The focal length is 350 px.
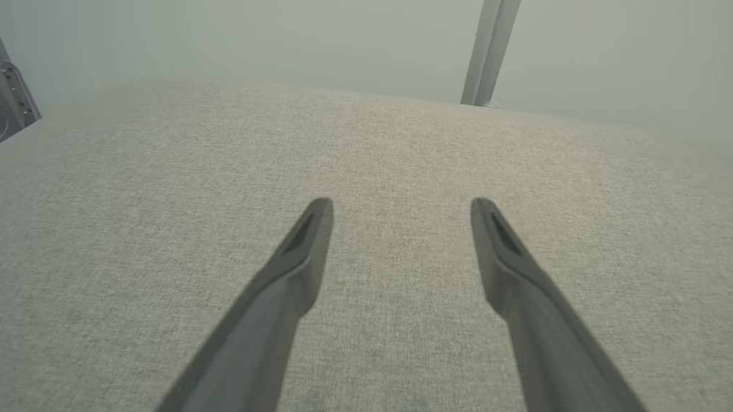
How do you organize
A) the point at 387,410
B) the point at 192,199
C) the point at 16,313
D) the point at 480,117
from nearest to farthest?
the point at 387,410 → the point at 16,313 → the point at 192,199 → the point at 480,117

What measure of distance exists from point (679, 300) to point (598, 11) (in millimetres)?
651

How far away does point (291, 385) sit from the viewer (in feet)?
0.542

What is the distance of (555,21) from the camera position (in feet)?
2.069

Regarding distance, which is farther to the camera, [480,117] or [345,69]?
[345,69]

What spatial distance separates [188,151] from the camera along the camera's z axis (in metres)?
0.296

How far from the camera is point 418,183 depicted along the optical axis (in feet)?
0.904

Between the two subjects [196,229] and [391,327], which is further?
[196,229]

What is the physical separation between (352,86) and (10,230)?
612mm

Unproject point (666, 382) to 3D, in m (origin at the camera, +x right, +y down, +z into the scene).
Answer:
(0.157, 0.093, 0.168)

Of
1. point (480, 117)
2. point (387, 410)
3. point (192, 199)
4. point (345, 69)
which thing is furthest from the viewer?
point (345, 69)

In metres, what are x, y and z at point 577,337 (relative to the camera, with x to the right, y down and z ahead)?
(0.038, 0.024, 0.060)

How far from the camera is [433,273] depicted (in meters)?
0.211

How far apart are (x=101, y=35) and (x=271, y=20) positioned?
1.171ft

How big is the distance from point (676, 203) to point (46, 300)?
44.6 cm

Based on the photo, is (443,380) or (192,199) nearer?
(443,380)

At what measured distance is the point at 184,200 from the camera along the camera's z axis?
0.818 ft

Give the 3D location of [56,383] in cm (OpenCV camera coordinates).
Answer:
(-13.9, 8.0, 16.2)

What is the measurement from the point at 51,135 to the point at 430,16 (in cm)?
59.9

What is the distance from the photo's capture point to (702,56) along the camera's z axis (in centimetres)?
63.9

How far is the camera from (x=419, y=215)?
247mm

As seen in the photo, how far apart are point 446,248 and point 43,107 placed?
3.366 ft

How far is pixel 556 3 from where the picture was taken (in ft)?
1.999
